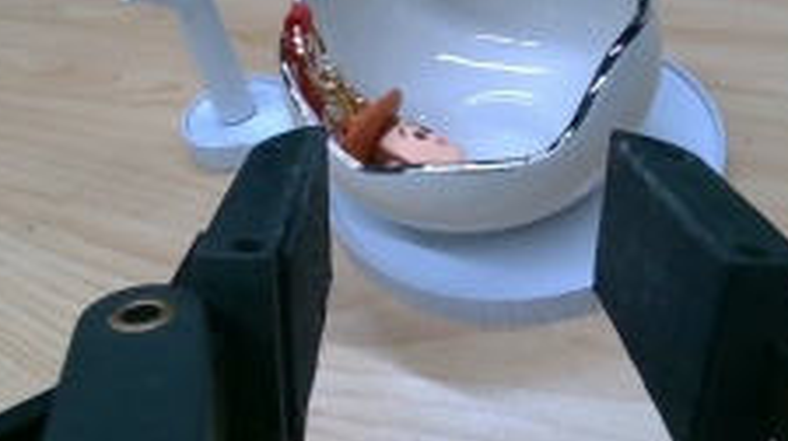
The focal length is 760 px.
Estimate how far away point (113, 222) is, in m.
0.362
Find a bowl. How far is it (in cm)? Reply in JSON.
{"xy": [471, 57], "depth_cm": 32.5}
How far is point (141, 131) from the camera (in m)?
0.413
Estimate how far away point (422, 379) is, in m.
0.266
